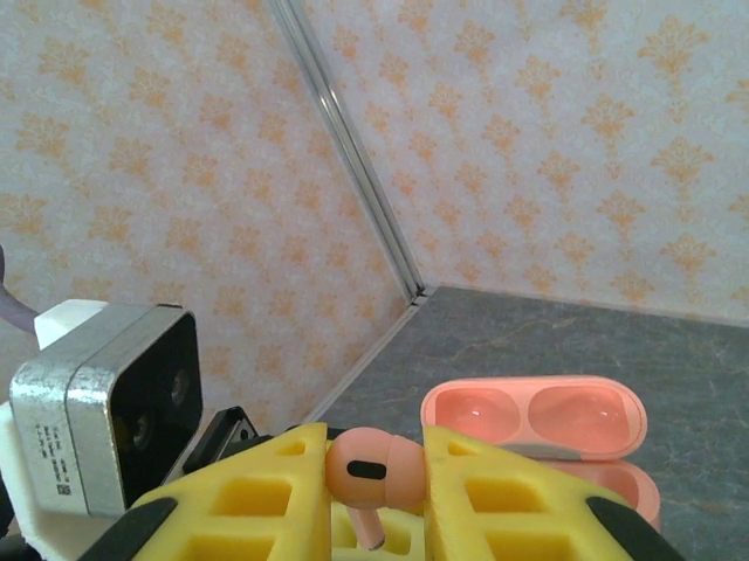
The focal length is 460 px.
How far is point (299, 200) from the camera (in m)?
0.78
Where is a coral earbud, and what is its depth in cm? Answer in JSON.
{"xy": [376, 468], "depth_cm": 8.5}
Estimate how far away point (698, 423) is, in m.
0.49
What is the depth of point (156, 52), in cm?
60.9
